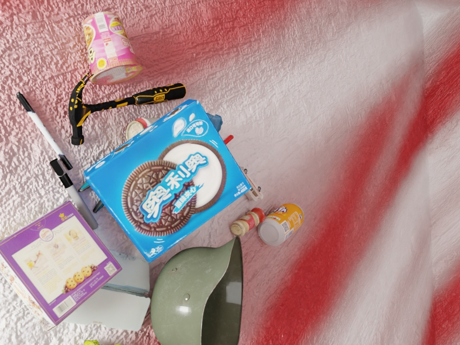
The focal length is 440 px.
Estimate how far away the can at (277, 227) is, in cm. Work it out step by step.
Opposite edges: (262, 240), (300, 207)
True size ≈ 13.6 cm
Size in the image = √((300 − 262)² + (240 − 207)²) = 50 px
Distance from the camera = focal length × true size / size in the image = 440 × 13.6 / 50 = 119.7 cm
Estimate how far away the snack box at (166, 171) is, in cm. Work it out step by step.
Opposite edges: (113, 218), (222, 139)
True size ≈ 24.1 cm
Size in the image = √((222 − 113)² + (218 − 139)²) = 135 px
Distance from the camera = focal length × true size / size in the image = 440 × 24.1 / 135 = 78.5 cm
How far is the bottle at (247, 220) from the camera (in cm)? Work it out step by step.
Opposite edges: (231, 233), (263, 211)
True size ≈ 9.6 cm
Size in the image = √((263 − 231)² + (233 − 211)²) = 39 px
Distance from the camera = focal length × true size / size in the image = 440 × 9.6 / 39 = 108.3 cm
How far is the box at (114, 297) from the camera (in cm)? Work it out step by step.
Opposite edges: (64, 319), (144, 319)
True size ≈ 13.9 cm
Size in the image = 144 − 64 = 80 px
Distance from the camera = focal length × true size / size in the image = 440 × 13.9 / 80 = 76.5 cm
